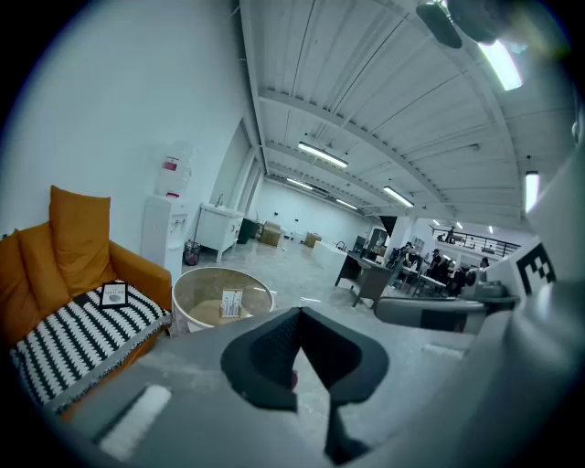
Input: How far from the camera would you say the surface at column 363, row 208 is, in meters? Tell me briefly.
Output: I'd say 4.89 m.
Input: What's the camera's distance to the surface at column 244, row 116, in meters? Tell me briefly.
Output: That's 1.97 m.
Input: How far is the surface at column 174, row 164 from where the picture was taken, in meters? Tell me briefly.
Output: It's roughly 0.78 m from the lens.
